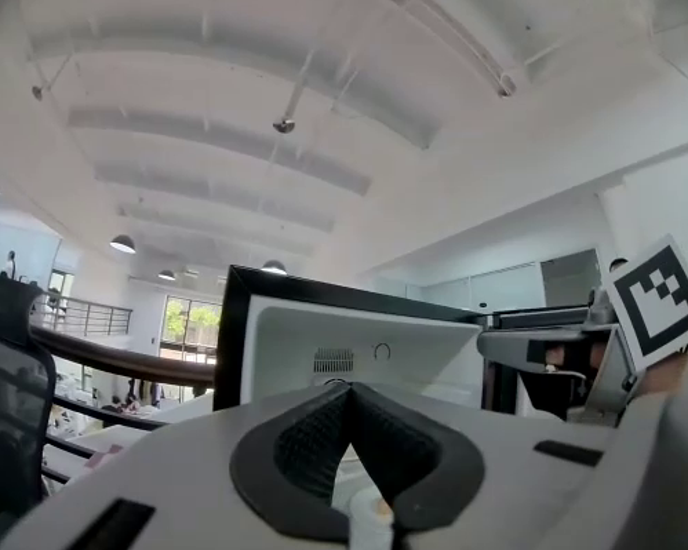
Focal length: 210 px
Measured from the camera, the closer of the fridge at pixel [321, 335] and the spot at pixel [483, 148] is the fridge at pixel [321, 335].
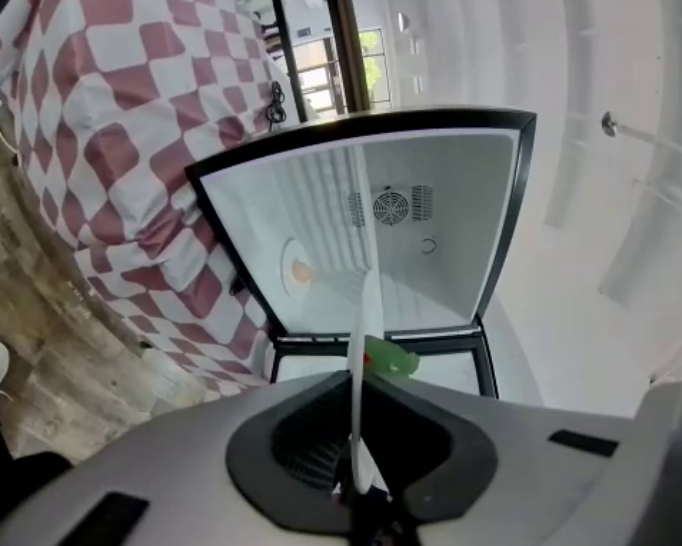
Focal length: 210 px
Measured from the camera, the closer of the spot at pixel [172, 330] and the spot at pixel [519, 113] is the spot at pixel [519, 113].
